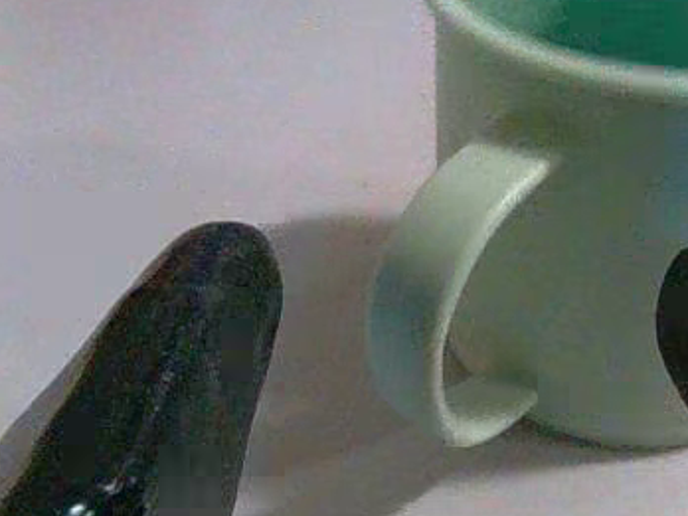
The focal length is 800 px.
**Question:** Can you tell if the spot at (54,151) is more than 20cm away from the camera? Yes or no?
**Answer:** Yes

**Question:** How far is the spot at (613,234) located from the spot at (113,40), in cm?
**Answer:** 25.3cm

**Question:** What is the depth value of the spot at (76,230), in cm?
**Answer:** 22.3cm

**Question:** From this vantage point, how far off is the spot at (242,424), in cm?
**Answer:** 8.7cm

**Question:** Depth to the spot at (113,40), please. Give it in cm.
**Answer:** 31.9cm

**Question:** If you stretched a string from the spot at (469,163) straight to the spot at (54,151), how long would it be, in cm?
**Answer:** 18.1cm

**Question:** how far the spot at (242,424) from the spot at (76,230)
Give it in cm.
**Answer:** 15.1cm

